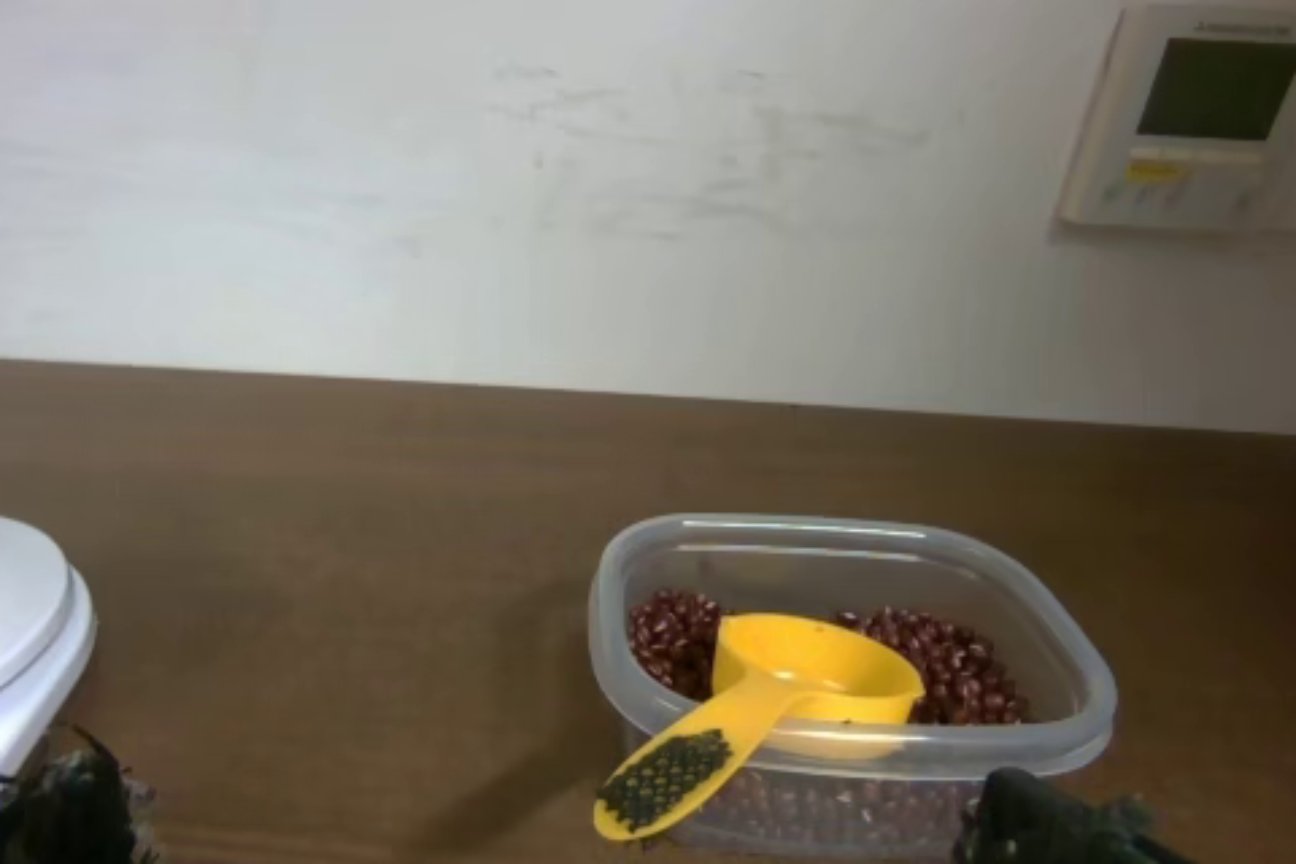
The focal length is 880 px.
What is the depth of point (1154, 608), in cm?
43.5
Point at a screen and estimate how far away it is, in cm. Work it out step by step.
Position in the image: (1227, 109)
Edge pixels: (1151, 85), (1285, 92)
Size in the image = √((1285 − 1151)² + (92 − 85)²) = 134 px
True size ≈ 8.0 cm
Depth = focal length × true size / size in the image = 880 × 8.0 / 134 = 52.5 cm
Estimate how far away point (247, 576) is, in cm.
41.5
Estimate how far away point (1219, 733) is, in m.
0.36
